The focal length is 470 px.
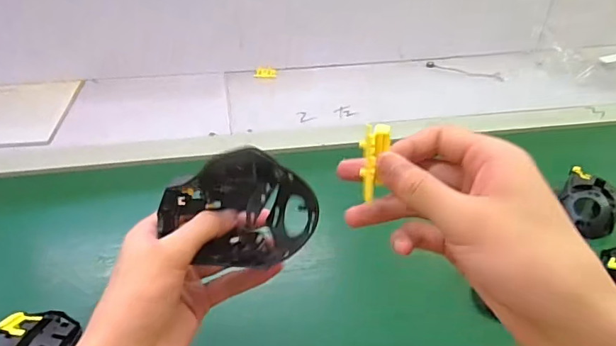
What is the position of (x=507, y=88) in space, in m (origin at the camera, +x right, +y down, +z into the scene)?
(0.347, -0.146, 0.856)

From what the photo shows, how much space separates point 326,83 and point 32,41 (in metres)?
0.534

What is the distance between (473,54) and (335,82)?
298mm

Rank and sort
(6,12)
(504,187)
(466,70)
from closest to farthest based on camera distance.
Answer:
1. (504,187)
2. (6,12)
3. (466,70)

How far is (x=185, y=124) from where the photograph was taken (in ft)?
2.403

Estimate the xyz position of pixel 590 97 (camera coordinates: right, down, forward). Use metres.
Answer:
(0.469, -0.125, 0.824)

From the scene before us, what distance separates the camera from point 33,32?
812mm

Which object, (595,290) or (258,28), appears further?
(258,28)

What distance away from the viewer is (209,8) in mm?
818

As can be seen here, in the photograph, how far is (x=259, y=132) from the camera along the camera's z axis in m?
0.718

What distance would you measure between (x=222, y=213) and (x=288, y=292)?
175 mm

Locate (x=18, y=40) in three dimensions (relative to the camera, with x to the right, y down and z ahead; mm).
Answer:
(-519, -236, 815)

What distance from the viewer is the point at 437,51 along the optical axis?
95.1 centimetres

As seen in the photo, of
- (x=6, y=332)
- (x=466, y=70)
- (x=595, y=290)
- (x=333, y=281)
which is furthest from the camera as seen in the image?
(x=466, y=70)

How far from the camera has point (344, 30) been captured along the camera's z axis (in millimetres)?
895

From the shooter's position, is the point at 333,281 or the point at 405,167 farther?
the point at 333,281

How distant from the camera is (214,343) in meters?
0.413

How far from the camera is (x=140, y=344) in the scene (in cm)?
26.8

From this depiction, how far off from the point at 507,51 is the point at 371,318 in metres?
0.716

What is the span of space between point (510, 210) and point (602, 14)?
951 millimetres

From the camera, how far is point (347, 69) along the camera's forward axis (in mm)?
923

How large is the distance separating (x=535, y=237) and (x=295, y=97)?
61.8 cm

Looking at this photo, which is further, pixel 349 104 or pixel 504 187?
pixel 349 104
